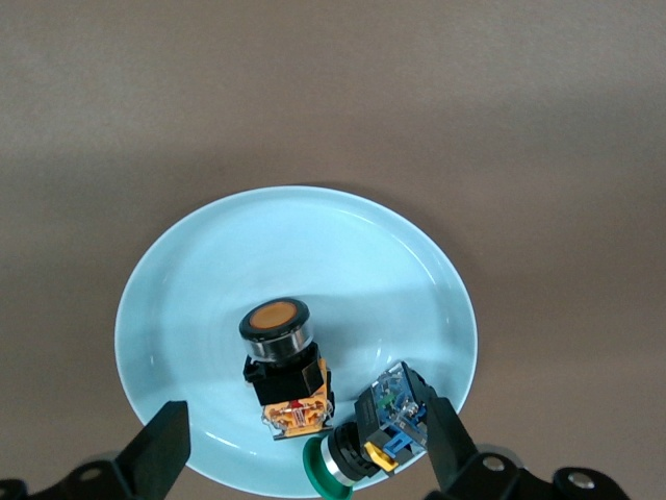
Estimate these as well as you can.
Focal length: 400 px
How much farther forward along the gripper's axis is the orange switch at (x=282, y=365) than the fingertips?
31 mm
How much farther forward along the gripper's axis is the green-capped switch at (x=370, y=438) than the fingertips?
38 mm
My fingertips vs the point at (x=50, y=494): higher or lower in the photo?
Higher
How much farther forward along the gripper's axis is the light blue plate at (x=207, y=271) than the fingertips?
48 mm
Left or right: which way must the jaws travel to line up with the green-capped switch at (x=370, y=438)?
Right
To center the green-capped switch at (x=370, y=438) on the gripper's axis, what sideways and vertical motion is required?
28 mm to the right, then 35 mm down
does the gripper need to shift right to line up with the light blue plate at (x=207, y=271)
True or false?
False
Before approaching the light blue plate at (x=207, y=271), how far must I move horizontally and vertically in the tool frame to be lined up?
56 mm to the left, then 50 mm up
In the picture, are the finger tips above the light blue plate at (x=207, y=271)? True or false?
False
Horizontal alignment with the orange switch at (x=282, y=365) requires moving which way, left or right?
Left
